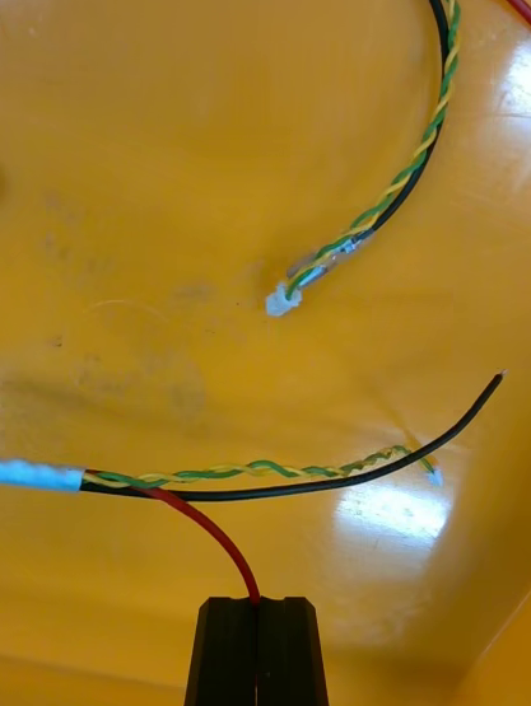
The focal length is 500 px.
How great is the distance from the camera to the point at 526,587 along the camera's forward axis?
0.173 metres

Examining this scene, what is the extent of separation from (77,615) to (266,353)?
0.391 ft

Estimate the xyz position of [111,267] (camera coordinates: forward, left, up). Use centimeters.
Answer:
(12.2, 3.7, 2.1)

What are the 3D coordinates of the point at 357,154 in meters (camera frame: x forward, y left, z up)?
(0.113, -0.020, 0.044)

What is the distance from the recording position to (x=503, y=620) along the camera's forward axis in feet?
0.589

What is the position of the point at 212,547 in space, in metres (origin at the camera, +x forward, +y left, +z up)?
(0.160, 0.017, -0.063)

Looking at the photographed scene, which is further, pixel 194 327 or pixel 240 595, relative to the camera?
pixel 240 595

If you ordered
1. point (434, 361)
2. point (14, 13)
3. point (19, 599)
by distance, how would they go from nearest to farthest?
1. point (14, 13)
2. point (434, 361)
3. point (19, 599)

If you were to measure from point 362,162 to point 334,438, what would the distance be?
0.074 metres

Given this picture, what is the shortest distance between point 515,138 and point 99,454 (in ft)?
0.436

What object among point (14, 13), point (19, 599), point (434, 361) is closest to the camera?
point (14, 13)

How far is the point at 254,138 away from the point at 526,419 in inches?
4.21

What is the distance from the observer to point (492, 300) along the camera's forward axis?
0.129 metres

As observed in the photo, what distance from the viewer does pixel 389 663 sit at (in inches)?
7.36

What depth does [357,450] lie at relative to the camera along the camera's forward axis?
0.480ft

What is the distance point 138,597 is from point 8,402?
82 mm

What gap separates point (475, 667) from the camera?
0.616 ft

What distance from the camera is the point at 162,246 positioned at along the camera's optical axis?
120mm

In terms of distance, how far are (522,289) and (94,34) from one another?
114 mm

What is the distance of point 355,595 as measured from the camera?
171mm

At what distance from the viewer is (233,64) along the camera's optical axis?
106mm

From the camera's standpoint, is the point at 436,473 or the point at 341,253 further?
the point at 436,473
